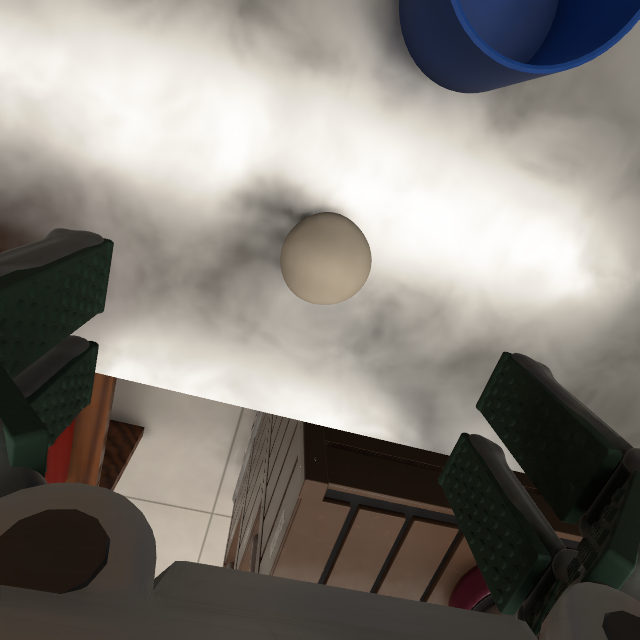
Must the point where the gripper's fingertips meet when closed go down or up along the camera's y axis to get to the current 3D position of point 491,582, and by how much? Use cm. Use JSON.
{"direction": "down", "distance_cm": 5.0}

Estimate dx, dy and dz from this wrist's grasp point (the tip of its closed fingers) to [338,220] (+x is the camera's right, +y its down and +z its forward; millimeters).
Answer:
(18, -77, 134)

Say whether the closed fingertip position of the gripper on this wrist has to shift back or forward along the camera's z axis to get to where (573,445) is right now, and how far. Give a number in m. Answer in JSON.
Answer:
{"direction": "back", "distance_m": 0.033}

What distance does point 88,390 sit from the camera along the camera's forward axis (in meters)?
0.121

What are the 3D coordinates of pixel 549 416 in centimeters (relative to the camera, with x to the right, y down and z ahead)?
(5.6, 2.3, 10.4)

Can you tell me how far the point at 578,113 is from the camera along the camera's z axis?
0.886 feet

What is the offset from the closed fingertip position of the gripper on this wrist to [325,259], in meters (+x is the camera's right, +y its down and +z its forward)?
(0.010, -0.052, 0.126)

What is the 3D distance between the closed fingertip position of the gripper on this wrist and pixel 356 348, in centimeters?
19.8

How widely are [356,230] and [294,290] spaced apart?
53mm

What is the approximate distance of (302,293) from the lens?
26.6 cm

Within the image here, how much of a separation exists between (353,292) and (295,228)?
54 mm

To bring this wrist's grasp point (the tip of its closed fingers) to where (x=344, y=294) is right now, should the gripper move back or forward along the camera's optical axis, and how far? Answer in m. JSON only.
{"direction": "forward", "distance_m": 0.141}

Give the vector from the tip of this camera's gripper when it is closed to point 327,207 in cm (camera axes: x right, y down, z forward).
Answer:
(1.2, -9.1, 15.6)

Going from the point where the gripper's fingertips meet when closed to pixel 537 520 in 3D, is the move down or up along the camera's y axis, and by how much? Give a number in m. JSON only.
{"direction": "down", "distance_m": 0.033}

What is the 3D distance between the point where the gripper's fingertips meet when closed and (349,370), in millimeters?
205

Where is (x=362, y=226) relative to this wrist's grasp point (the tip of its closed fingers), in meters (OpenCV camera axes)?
(0.035, -0.080, 0.162)

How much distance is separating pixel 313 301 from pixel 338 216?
0.179ft

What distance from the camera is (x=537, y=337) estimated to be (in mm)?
328

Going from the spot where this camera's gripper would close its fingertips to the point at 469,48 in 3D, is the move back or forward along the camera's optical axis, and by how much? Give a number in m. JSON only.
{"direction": "forward", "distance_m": 0.061}

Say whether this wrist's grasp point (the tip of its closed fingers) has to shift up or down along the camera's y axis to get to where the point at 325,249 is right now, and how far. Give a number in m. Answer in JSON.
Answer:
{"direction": "up", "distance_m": 0.058}
